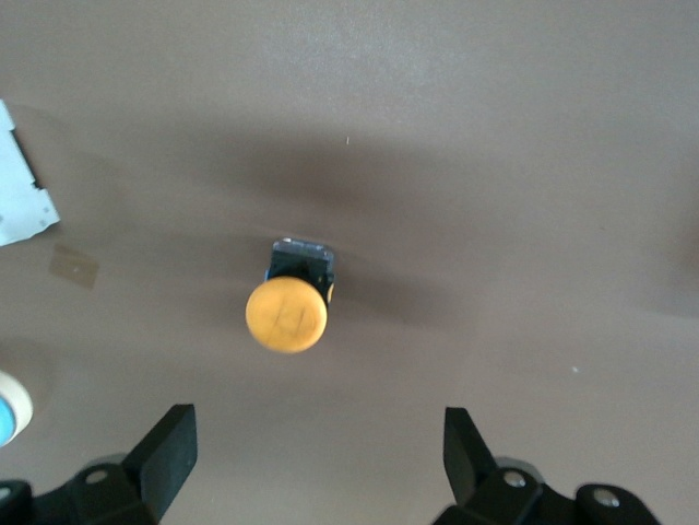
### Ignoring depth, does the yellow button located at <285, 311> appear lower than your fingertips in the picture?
No.

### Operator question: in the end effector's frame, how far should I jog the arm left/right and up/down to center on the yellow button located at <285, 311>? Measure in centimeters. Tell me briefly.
Shift 2 cm to the left and 3 cm up.

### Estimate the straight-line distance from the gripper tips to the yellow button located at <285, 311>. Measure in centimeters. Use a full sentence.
The gap from the gripper tips to the yellow button located at <285, 311> is around 6 cm.

